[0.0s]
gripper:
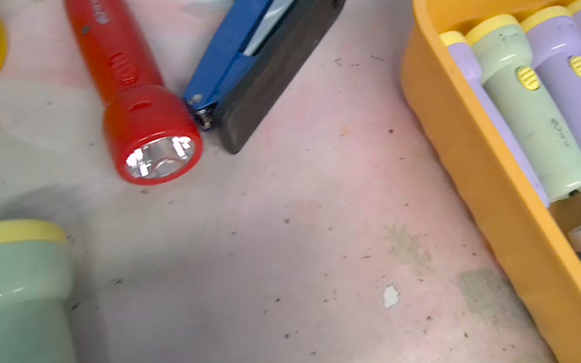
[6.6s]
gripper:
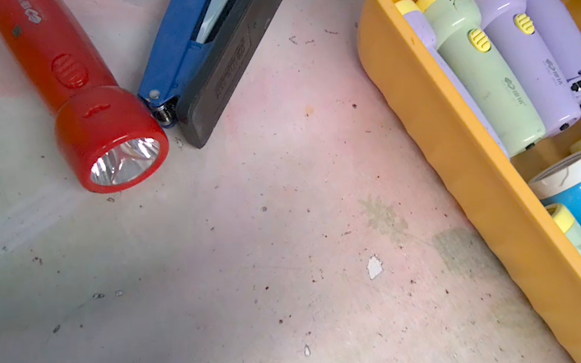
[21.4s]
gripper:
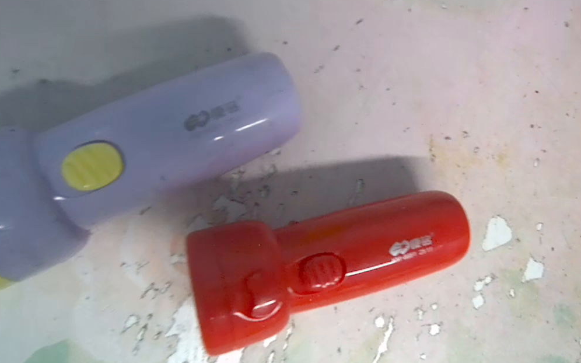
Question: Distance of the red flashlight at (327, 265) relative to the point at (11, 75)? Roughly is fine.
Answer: 0.14 m

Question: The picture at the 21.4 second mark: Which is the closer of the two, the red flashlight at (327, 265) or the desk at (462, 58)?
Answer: the red flashlight

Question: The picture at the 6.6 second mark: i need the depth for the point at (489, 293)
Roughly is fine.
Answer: 0.24 m

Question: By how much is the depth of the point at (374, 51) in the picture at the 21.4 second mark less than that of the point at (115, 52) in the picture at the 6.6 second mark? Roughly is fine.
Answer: 0.07 m

